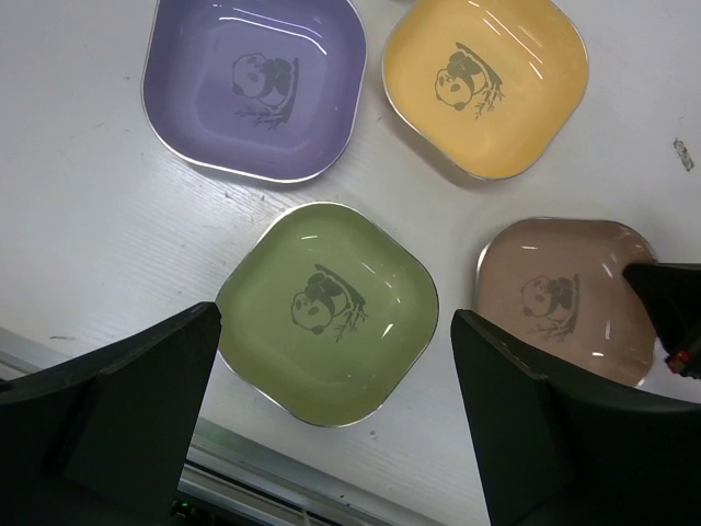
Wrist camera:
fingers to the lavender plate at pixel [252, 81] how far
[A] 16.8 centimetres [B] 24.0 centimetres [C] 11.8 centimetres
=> B
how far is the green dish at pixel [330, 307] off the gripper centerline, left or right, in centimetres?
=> left: 1.1 centimetres
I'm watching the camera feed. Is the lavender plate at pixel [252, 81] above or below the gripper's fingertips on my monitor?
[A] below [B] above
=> B
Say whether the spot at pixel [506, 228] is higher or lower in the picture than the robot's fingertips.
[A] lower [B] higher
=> B
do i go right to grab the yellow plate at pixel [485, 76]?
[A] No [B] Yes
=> B
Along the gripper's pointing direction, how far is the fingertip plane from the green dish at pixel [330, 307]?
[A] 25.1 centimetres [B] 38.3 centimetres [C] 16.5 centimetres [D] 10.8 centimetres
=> D
